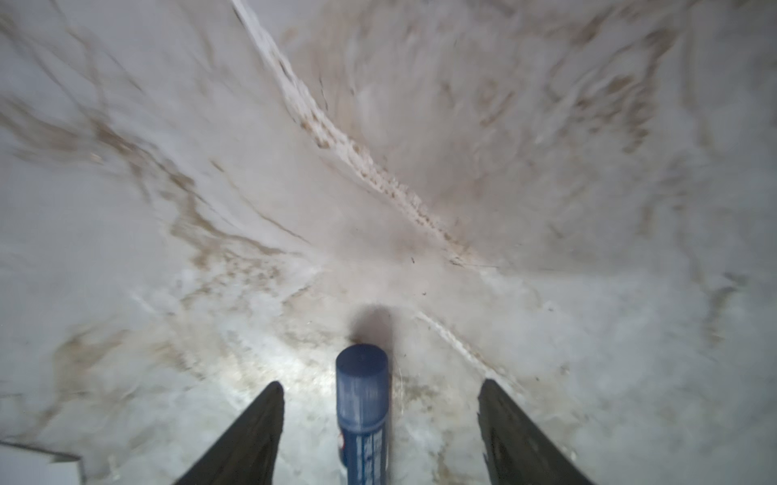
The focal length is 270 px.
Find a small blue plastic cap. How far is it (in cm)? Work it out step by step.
Location: (362, 361)
Edge pixels: (336, 388), (389, 387)
Apparent span = √((389 − 336)² + (388 − 387)²) = 53 px
Real span ≈ 2.4 cm
Depth = focal length × real span ÷ apparent span = 270 × 2.4 ÷ 53 = 12.2 cm
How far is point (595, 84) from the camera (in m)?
0.111
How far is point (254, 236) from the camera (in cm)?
13.8
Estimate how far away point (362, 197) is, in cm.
12.9
